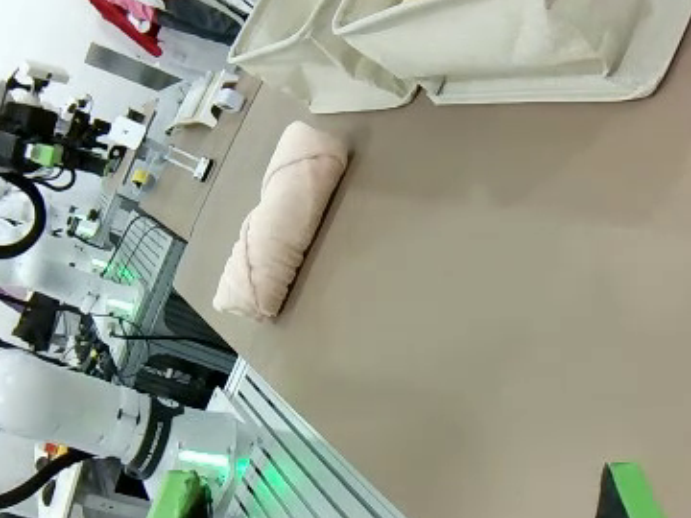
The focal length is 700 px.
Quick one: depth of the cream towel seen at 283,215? Roughly 71.0 centimetres.
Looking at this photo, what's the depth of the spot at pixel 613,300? Close to 36.8 centimetres.
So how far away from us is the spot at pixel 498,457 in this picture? Estimated at 39.5 centimetres.
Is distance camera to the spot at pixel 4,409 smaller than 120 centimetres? yep
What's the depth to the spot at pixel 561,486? 34.5 centimetres from the camera.
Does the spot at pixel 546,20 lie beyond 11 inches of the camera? yep
